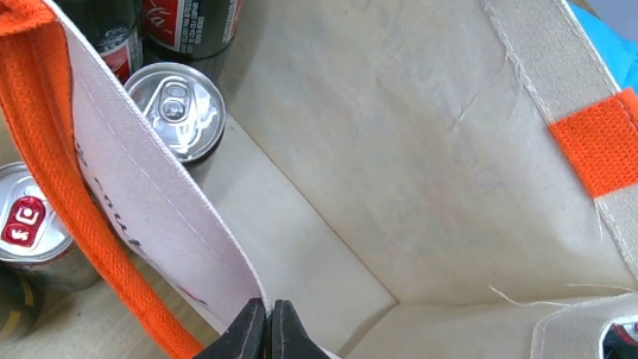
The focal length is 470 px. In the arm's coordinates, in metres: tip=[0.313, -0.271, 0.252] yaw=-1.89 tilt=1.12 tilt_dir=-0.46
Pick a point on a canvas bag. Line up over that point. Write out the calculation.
Canvas bag: at (396, 186)
Where the gripper would land: (199, 339)
Gap right in the picture ≈ 0.117 m
Gap up in the picture ≈ 0.099 m
Picture right, in the arm's axes = (cos(yaw), sin(yaw)) = (cos(-1.89), sin(-1.89)) = (-0.314, -0.949)
Picture up, in the arm's axes = (-sin(yaw), cos(yaw)) = (0.949, -0.314)
Move = gap right * picture right + gap up * picture up = 0.117 * (-0.314, -0.949) + 0.099 * (0.949, -0.314) = (0.057, -0.142) m
New position = tip + move = (0.313, -0.271) + (0.057, -0.142) = (0.370, -0.413) m
Length of the move = sqrt(0.057^2 + (-0.142)^2) = 0.153 m
Lined up to begin with (within 0.02 m)? 0.153 >= 0.02, so no
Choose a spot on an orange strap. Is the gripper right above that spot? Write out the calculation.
Orange strap: at (612, 143)
Where the gripper would land: (199, 339)
Gap right in the picture ≈ 0.145 m
Gap up in the picture ≈ 0.072 m
Picture right, in the arm's axes = (cos(yaw), sin(yaw)) = (cos(-1.89), sin(-1.89)) = (-0.314, -0.949)
Picture up, in the arm's axes = (-sin(yaw), cos(yaw)) = (0.949, -0.314)
Move = gap right * picture right + gap up * picture up = 0.145 * (-0.314, -0.949) + 0.072 * (0.949, -0.314) = (0.023, -0.160) m
New position = tip + move = (0.313, -0.271) + (0.023, -0.160) = (0.336, -0.431) m
Length of the move = sqrt(0.023^2 + (-0.160)^2) = 0.162 m
Lined up (within 0.02 m)? 0.162 >= 0.02, so no
